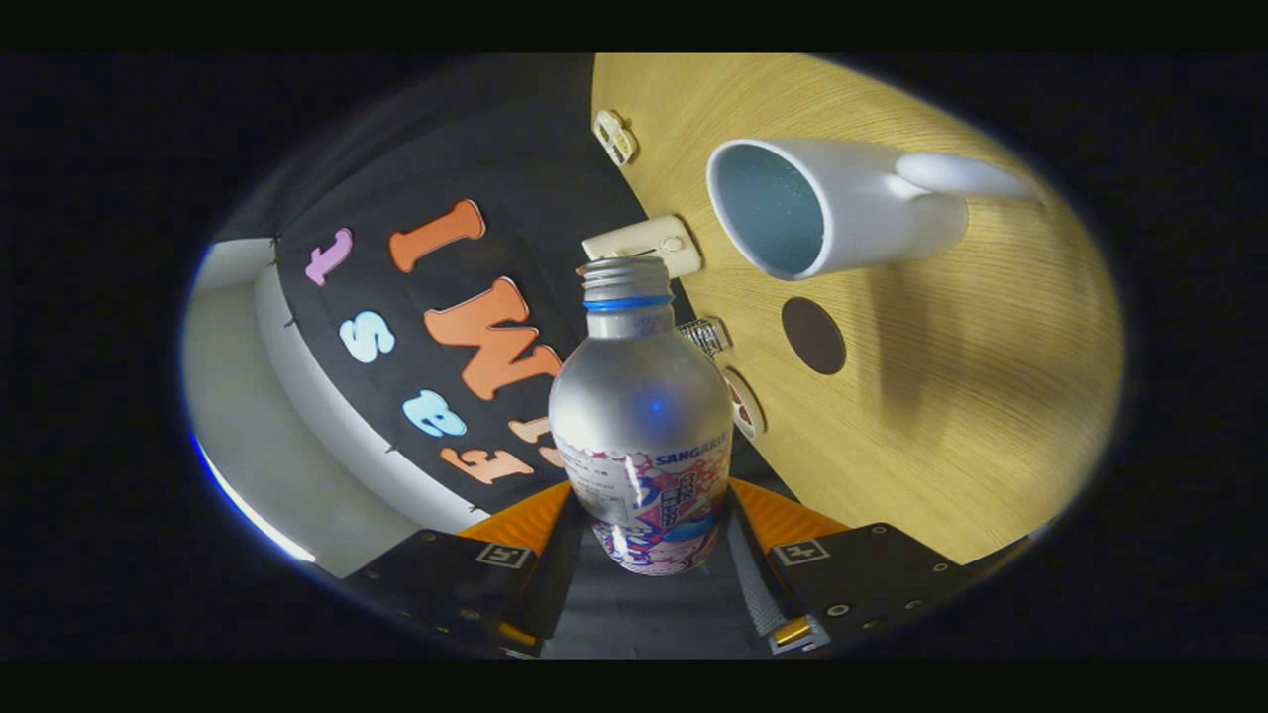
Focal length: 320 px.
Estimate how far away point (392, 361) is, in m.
0.796
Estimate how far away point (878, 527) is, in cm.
6.8
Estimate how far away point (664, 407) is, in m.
0.088
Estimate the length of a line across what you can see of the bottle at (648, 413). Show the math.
Physical size ≈ 5.7 cm
Opposite edges: (554, 439), (726, 392)
Size in pixels = √((726 - 554)² + (439 - 392)²) = 178 px
